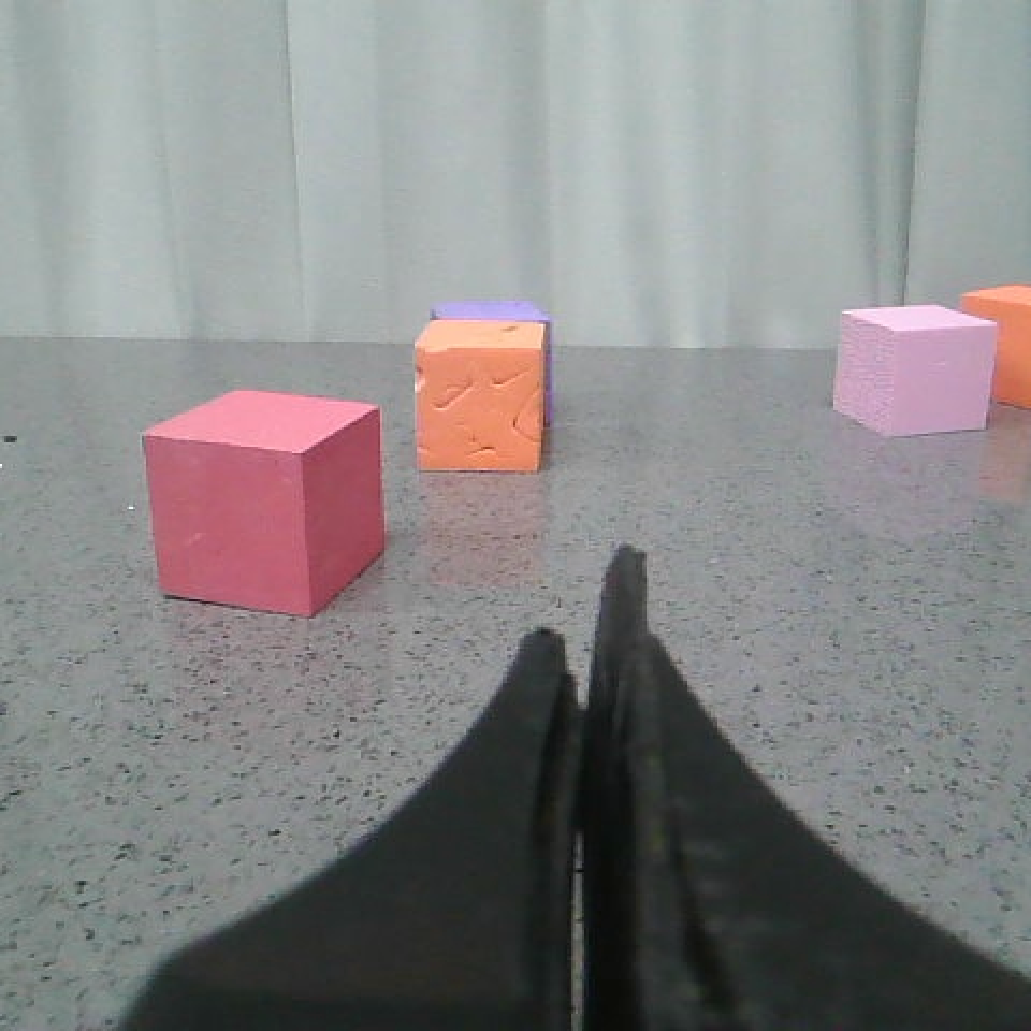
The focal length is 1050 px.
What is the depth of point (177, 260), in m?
0.769
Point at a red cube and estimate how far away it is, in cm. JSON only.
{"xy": [265, 482], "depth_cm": 35.3}
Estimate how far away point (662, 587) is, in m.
0.392
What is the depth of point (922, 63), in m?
0.715
